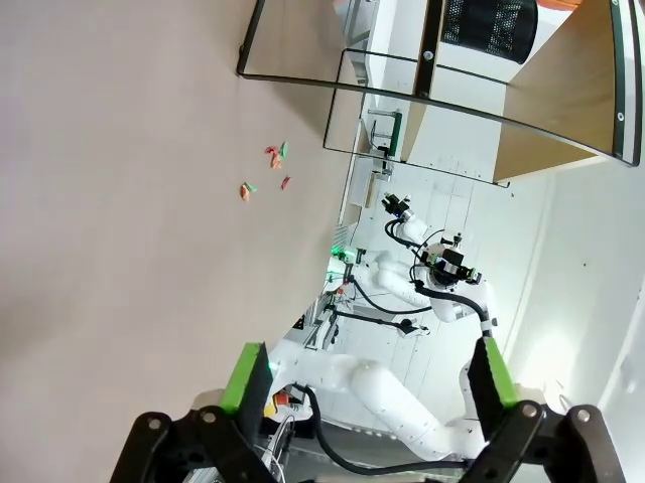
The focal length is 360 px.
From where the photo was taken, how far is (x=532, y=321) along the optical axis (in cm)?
355.7

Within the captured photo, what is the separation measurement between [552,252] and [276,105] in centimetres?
401.1

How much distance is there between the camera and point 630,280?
2338mm

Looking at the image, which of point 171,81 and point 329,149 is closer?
point 171,81

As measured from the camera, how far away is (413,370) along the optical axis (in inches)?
147.51

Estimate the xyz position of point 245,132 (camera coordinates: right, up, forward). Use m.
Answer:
(-0.091, 0.138, 0.370)

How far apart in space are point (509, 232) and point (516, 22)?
3.920 metres

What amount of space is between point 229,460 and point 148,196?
20.5 cm

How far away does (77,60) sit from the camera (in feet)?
0.438

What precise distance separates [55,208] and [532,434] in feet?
0.734

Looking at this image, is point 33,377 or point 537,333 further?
point 537,333

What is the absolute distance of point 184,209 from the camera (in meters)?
0.286

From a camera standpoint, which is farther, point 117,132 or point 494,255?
point 494,255

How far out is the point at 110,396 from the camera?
210mm

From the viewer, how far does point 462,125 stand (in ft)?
12.575

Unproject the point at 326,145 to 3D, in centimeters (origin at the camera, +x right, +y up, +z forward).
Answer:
(-0.9, 25.9, 79.2)

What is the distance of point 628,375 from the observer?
205.2 cm

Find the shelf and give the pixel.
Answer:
[563,91]
